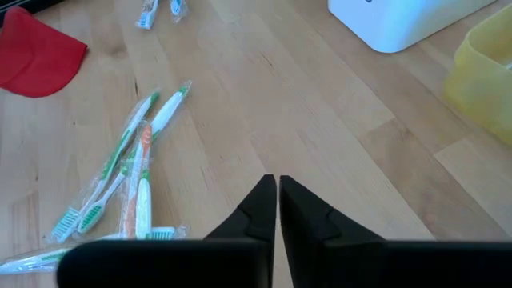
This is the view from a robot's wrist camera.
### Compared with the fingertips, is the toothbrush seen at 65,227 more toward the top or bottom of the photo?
The toothbrush seen at 65,227 is nearer the bottom of the photo than the fingertips.

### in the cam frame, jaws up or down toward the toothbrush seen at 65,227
In this camera frame, the fingers aim at the toothbrush seen at 65,227 once they move down.

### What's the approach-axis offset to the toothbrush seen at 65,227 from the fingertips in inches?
In the pointing direction, the distance still to close between the jaws and the toothbrush seen at 65,227 is 4.2 inches.

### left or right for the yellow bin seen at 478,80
With respect to the fingers, the yellow bin is located on the right.

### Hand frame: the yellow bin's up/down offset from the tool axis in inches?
To bring the jaws onto the yellow bin vertically in the wrist view, the gripper should travel 1.2 inches up.

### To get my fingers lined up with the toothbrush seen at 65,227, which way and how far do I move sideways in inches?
To be in line with the toothbrush seen at 65,227, the fingertips should slide 7.6 inches left.

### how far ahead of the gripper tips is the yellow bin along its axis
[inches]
The yellow bin lies ahead of the gripper tips, along the gripper axis, by 4.9 inches.

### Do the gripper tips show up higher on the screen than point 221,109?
No.

